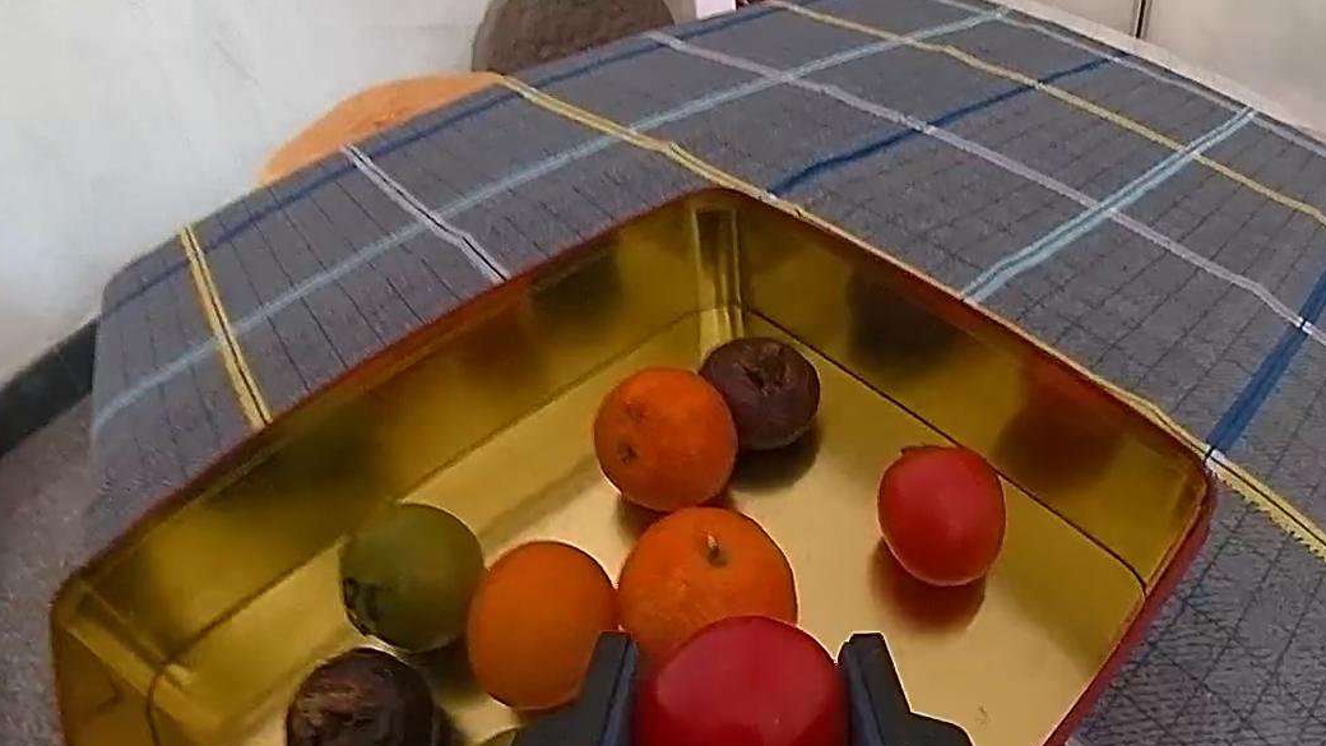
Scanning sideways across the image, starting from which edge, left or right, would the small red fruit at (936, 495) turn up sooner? right
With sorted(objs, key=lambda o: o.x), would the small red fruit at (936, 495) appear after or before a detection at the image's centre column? after
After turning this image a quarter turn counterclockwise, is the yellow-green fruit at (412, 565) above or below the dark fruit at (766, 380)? below
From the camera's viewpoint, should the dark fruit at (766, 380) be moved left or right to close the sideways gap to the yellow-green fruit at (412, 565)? left
